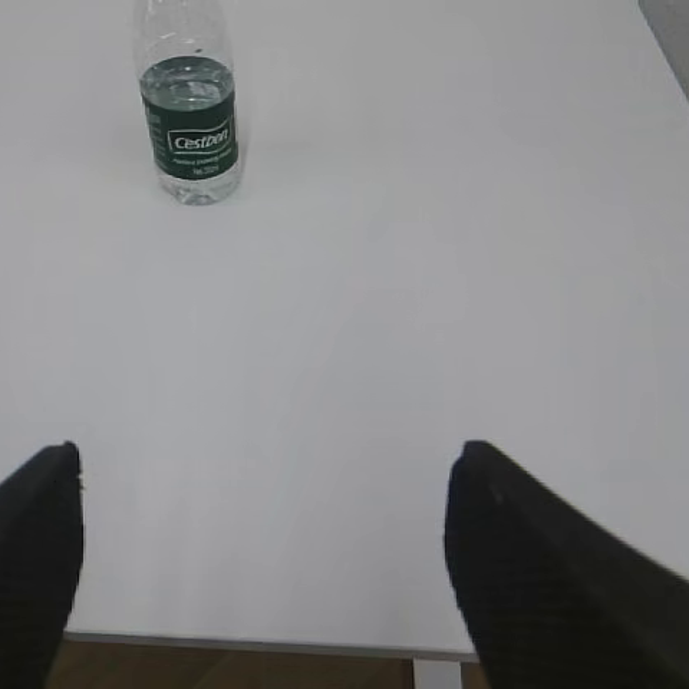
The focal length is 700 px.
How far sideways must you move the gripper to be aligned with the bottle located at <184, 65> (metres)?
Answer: Left: 0.036 metres.
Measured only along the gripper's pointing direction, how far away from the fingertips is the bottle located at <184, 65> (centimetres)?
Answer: 33.2 centimetres.
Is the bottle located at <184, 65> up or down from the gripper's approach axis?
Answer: Up.
